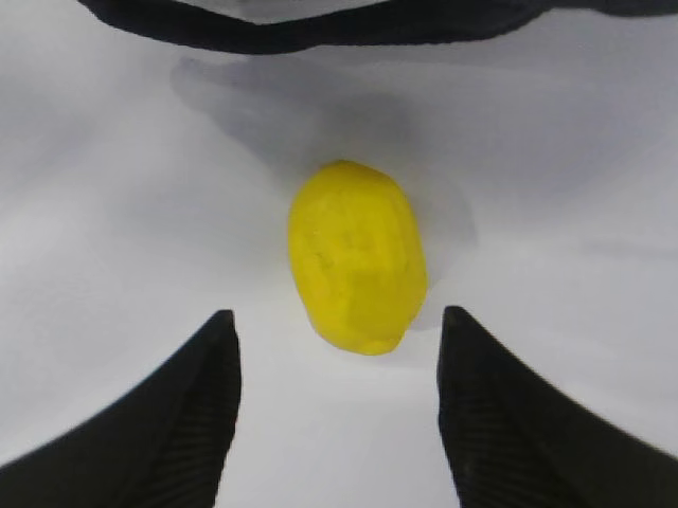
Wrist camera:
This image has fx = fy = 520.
How big is the depth gap between the spot at pixel column 266, row 137 and the spot at pixel column 357, row 233? Reply in plain English.
The additional distance from the camera to the spot at pixel column 266, row 137, beyond the spot at pixel column 357, row 233, is 0.037 metres.
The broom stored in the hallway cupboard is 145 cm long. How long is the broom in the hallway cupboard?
The broom is 145 cm long.
How much farther from the viewer is the spot at pixel column 614, row 414 than the lemon located at column 357, row 257? Reply in plain English.
With the lemon located at column 357, row 257 set to zero depth, the spot at pixel column 614, row 414 sits at 0.061 metres.
Which is nearer in depth, the spot at pixel column 486, row 384 or the spot at pixel column 69, row 95? Reply in plain English.
Depth-wise, of the spot at pixel column 486, row 384 and the spot at pixel column 69, row 95, the nearer is the spot at pixel column 486, row 384.
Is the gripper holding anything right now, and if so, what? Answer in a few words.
No, it's holding nothing.
Along the viewing direction, how far away is the spot at pixel column 190, row 259? Reply in plain English.
The distance from the camera to the spot at pixel column 190, row 259 is 0.208 metres.
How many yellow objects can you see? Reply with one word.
One
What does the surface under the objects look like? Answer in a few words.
A plain, whitish surface.
